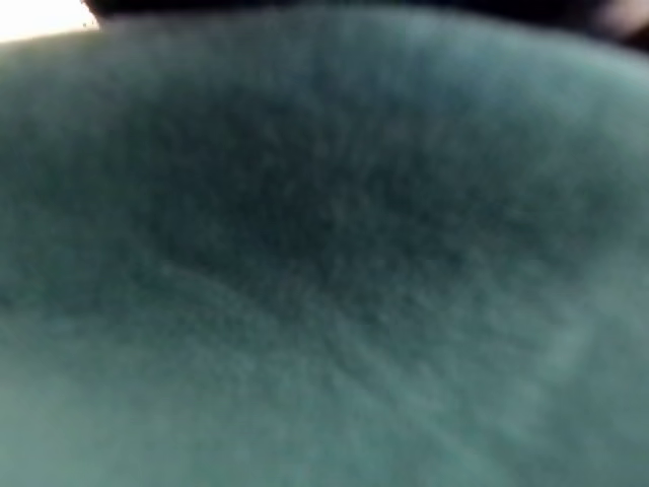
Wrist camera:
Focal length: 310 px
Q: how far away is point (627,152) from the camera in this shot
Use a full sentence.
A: Point (627,152) is at a depth of 0.046 metres.
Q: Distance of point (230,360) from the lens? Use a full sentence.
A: The distance from the camera to point (230,360) is 0.051 metres.
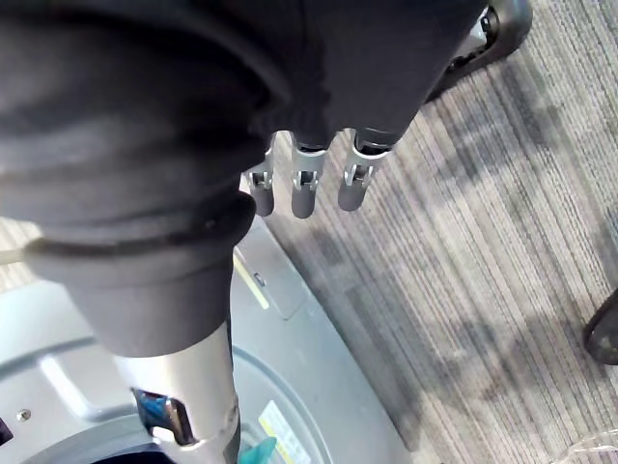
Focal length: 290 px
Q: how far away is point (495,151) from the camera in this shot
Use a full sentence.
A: Point (495,151) is at a depth of 0.353 metres.
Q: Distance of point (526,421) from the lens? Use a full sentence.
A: The distance from the camera to point (526,421) is 0.438 metres.
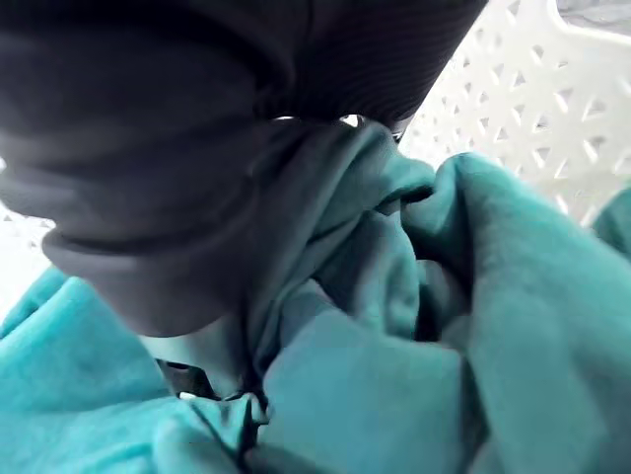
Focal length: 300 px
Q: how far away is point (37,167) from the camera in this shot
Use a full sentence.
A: Point (37,167) is at a depth of 0.044 metres.
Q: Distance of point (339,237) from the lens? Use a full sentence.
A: The distance from the camera to point (339,237) is 0.076 metres.
